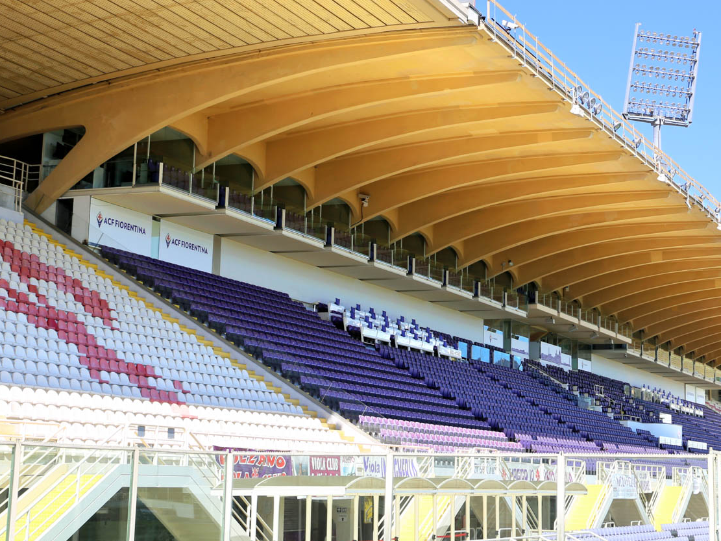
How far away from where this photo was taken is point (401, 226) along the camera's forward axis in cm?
2958

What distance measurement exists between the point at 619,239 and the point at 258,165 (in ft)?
46.0

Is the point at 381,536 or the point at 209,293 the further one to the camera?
the point at 209,293

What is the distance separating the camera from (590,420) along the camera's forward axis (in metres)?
35.6

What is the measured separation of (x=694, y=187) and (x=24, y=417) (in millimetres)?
20558

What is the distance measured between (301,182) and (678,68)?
3136 cm

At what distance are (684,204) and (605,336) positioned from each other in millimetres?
16115

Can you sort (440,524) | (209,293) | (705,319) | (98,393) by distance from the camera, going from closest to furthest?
(440,524) < (98,393) < (209,293) < (705,319)

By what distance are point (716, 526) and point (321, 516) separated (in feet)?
14.9

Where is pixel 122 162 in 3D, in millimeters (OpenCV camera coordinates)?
(-5106, -2311, 21898)

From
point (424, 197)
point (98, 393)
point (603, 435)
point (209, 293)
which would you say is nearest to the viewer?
point (98, 393)

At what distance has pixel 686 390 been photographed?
57.6 metres

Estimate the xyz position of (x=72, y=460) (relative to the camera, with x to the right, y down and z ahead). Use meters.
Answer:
(-2.48, 1.64, 8.78)

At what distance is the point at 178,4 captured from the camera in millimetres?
16383

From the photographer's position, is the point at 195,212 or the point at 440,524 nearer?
the point at 440,524

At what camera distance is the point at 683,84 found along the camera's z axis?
5045 cm

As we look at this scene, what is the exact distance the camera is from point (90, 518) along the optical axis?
28.3 feet

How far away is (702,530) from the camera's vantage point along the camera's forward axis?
15644mm

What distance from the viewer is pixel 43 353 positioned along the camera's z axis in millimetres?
16992

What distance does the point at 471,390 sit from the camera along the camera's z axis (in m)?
30.1

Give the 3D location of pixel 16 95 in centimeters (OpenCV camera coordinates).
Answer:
(-709, -360, 2120)

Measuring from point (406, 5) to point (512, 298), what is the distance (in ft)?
68.7

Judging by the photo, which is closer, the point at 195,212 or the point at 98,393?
the point at 98,393
